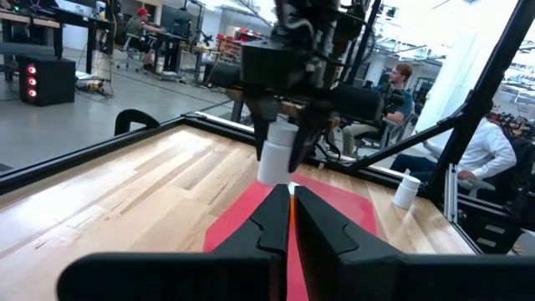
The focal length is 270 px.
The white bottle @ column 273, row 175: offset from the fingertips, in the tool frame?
Move 0.6 cm left, 7.4 cm down and 18.6 cm forward.
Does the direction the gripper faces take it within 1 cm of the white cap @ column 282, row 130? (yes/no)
No.
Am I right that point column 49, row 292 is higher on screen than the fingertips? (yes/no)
No.
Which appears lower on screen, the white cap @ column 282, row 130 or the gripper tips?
The gripper tips are lower in the image.
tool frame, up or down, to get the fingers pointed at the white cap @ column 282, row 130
In the gripper's own frame, the vertical direction toward the white cap @ column 282, row 130 is down.
